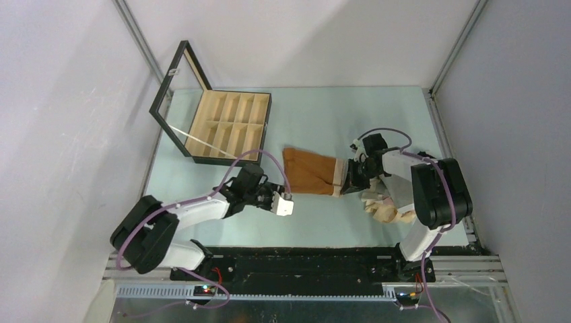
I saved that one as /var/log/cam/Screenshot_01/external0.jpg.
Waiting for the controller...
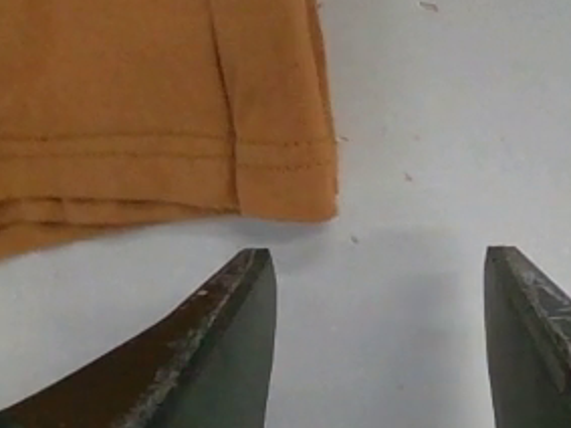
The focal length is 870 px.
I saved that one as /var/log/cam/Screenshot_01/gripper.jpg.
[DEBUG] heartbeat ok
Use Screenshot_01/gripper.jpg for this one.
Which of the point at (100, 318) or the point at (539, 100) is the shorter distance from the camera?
The point at (539, 100)

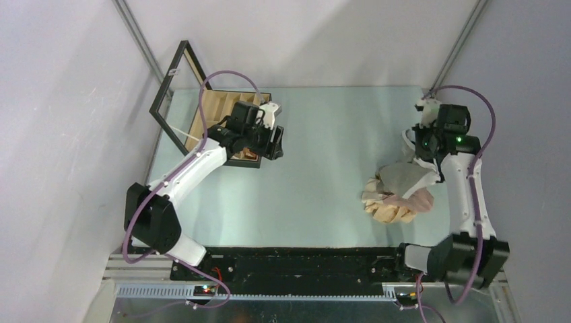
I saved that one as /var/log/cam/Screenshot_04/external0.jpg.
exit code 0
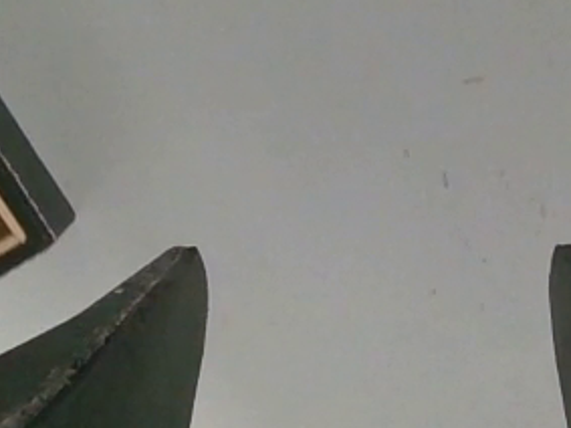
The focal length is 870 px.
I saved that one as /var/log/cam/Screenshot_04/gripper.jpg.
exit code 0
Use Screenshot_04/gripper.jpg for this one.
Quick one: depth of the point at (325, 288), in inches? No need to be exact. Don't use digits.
Thirteen inches

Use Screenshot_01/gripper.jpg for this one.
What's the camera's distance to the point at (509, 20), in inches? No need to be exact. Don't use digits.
Six inches

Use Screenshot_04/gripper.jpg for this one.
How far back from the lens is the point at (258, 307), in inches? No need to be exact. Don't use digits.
Twelve inches

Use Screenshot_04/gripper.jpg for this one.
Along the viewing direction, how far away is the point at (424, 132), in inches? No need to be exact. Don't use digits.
Twelve inches

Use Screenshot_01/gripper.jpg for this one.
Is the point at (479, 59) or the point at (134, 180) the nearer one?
The point at (479, 59)

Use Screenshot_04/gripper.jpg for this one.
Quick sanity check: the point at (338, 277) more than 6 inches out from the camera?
Yes

